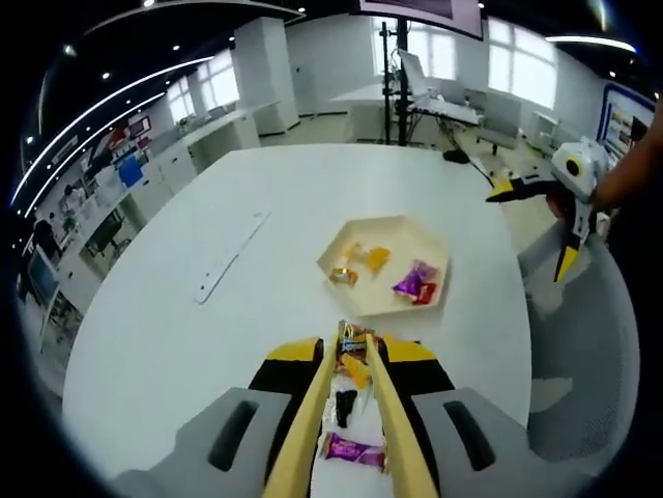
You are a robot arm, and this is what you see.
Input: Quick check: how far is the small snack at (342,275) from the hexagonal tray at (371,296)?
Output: About 5.7 cm.
